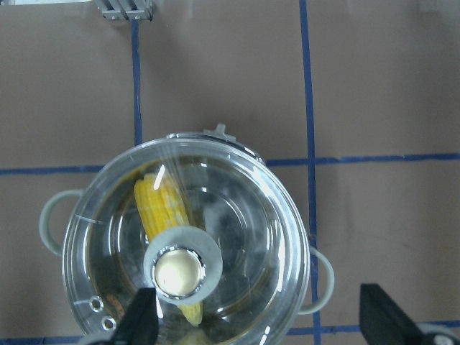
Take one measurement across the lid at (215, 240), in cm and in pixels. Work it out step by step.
True span ≈ 24.0 cm
Opposite edges: (65, 237), (306, 242)
Span in the image = sqrt((306 - 65)^2 + (242 - 237)^2) = 241 px
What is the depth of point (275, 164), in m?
0.47
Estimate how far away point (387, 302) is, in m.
0.13
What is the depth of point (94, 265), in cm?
34.9
